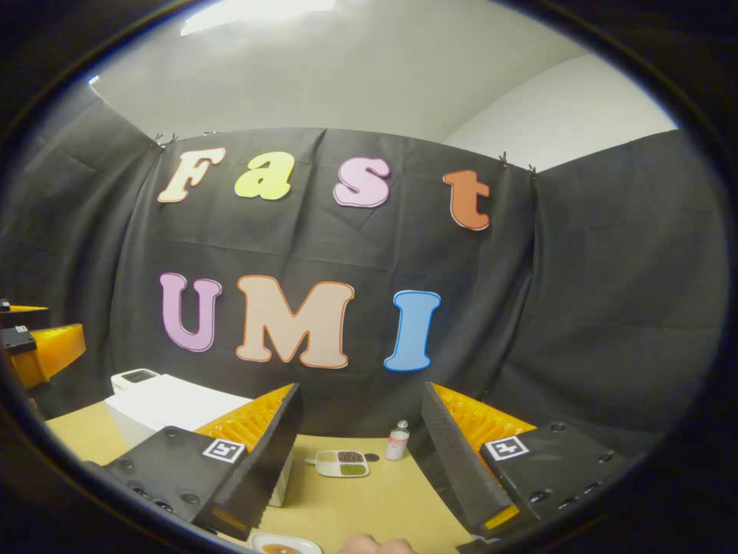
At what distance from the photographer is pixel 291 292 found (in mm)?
765

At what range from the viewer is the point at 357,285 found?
794 millimetres

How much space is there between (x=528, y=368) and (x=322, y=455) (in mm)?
793

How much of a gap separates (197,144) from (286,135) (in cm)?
45.2

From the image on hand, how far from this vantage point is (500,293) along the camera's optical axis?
78.9 centimetres

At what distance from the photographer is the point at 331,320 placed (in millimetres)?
770

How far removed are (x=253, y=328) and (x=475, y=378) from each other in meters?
0.84

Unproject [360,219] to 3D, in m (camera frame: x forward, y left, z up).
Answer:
(0.821, 0.030, 0.223)

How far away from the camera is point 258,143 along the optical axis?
800 mm

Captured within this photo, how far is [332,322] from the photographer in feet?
2.53

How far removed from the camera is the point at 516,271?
2.621 feet

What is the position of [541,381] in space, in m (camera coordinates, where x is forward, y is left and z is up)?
(0.615, -0.598, -0.401)

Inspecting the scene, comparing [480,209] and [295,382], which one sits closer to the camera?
[295,382]

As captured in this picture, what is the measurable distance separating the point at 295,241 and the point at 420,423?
2.940ft

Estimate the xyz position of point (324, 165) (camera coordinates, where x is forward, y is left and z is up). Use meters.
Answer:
(0.832, 0.165, 0.482)

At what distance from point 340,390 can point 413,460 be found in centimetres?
40.6

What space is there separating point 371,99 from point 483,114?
0.98m

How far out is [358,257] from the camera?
80.3 cm

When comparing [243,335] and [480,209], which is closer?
[243,335]

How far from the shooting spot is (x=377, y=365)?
781 mm

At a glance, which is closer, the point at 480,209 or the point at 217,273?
the point at 217,273
